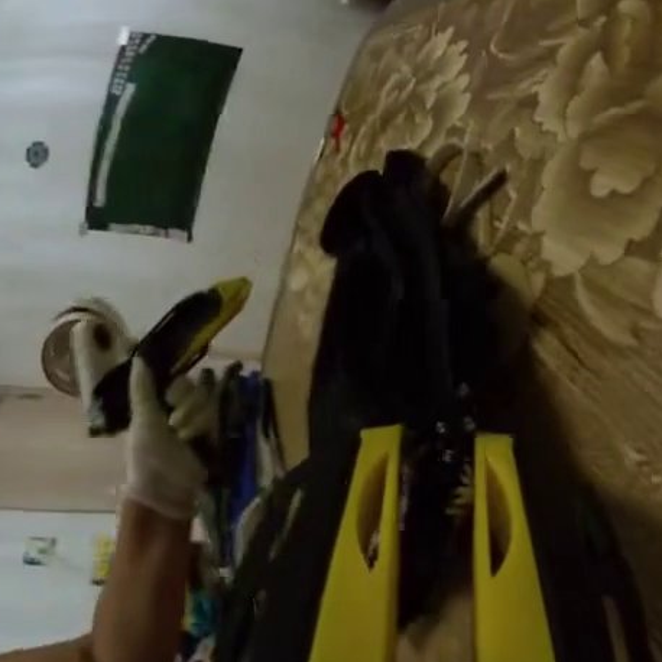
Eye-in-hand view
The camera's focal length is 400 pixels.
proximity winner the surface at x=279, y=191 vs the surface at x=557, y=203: surface at x=557, y=203
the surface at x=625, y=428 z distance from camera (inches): 5.9
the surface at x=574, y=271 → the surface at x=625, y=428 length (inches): 3.8
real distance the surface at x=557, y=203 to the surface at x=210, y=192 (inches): 111.5
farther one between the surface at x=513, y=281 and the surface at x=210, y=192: surface at x=210, y=192
